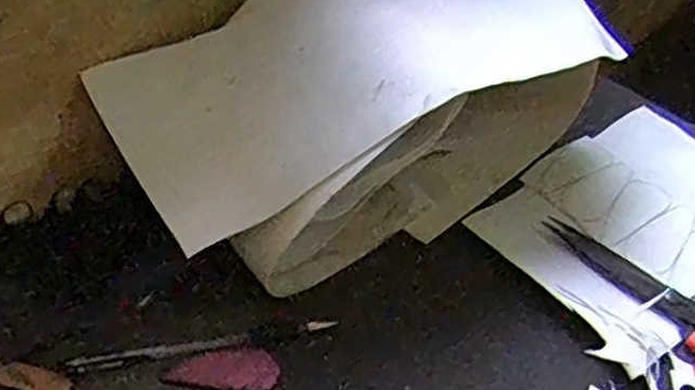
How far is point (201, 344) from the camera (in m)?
0.45
